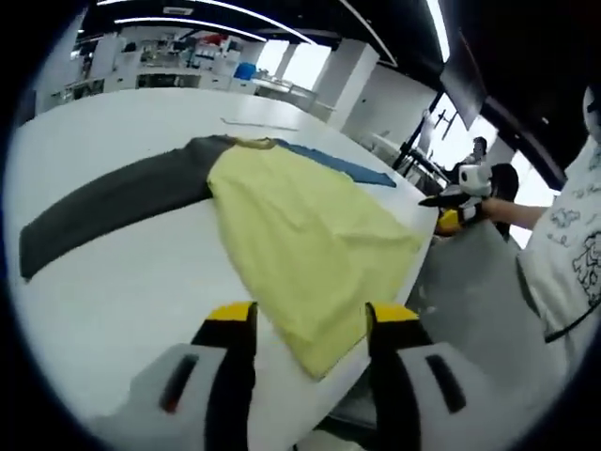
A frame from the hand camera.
<question>Has the spot at 360,99 got more than 9600 millimeters of space between it and the camera?</question>
<answer>No.</answer>
<question>So how far away from us is the spot at 187,269 in this picture? Use mm. A rough figure will do. Leave out the unit.</question>
<answer>156</answer>
<question>For this image, determine the depth of the spot at 317,71. Use mm. A rough figure will do. Leave out the unit.</question>
<answer>4454</answer>
